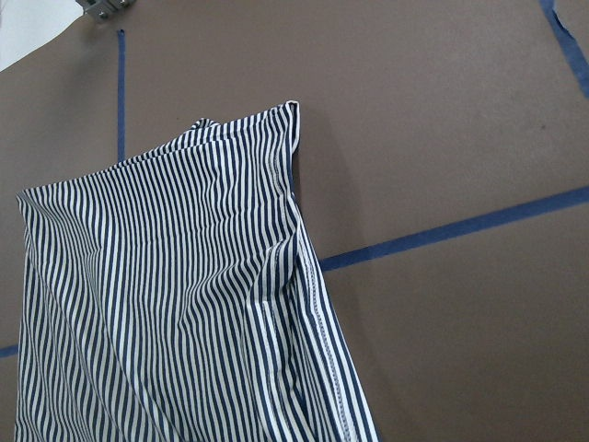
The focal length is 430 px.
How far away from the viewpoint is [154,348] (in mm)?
351

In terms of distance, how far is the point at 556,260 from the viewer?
0.256m

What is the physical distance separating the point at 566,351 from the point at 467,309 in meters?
0.056

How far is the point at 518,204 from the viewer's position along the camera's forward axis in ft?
0.896

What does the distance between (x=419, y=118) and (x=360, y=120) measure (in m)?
0.046

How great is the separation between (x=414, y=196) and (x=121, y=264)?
0.270m

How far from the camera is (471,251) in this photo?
0.277 meters

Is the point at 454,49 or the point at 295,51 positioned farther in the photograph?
the point at 295,51

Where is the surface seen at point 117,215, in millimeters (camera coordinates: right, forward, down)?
(-174, 416, -4)

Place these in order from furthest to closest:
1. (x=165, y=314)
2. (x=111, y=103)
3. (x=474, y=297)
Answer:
(x=111, y=103)
(x=165, y=314)
(x=474, y=297)

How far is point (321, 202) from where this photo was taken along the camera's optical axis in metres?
0.336

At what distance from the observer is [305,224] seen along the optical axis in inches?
13.35

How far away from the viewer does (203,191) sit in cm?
38.0

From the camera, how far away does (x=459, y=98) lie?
31.1cm

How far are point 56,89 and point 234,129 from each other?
29.8cm

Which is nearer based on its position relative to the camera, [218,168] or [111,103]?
[218,168]

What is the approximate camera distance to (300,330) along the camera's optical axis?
0.293 meters

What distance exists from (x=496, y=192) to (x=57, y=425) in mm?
407

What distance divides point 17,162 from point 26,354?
9.60 inches

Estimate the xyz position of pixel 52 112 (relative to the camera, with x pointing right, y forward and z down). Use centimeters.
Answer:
(-29.9, 52.3, -13.1)

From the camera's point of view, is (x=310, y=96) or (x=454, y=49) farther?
(x=310, y=96)

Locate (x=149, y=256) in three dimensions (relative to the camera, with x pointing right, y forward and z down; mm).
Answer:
(-133, 386, 33)

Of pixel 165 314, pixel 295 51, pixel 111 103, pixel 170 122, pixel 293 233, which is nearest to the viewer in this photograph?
pixel 293 233
